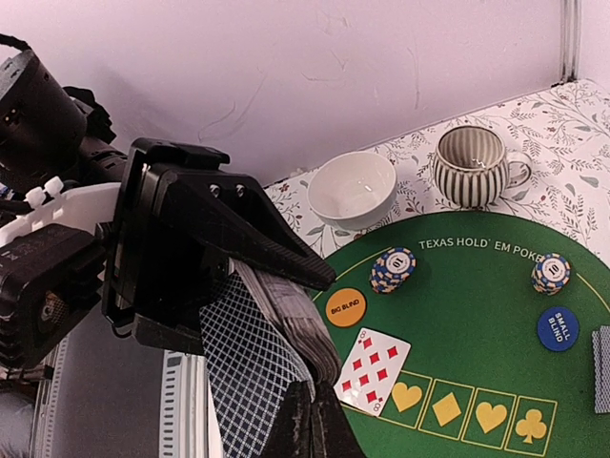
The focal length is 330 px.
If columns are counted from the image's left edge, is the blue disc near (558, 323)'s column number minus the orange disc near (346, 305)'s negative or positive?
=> positive
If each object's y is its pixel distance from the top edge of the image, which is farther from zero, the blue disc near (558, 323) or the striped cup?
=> the blue disc
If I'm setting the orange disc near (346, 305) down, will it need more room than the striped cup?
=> no
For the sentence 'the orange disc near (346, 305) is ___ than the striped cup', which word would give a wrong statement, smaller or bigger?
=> bigger
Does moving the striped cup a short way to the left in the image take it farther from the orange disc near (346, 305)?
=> no
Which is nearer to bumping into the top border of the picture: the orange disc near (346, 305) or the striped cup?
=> the striped cup
